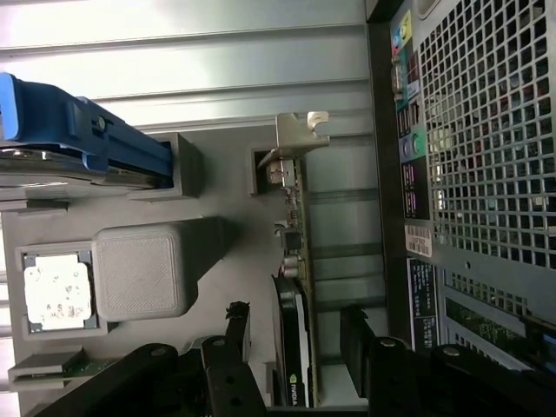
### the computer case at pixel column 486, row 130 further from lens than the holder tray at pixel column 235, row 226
no

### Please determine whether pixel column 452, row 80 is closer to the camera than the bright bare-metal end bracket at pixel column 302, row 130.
no

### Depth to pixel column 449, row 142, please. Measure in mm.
168 millimetres

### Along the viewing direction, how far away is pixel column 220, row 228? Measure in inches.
9.4 inches

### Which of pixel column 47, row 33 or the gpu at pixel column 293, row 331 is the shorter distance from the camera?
the gpu at pixel column 293, row 331

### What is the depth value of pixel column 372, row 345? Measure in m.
0.103 metres

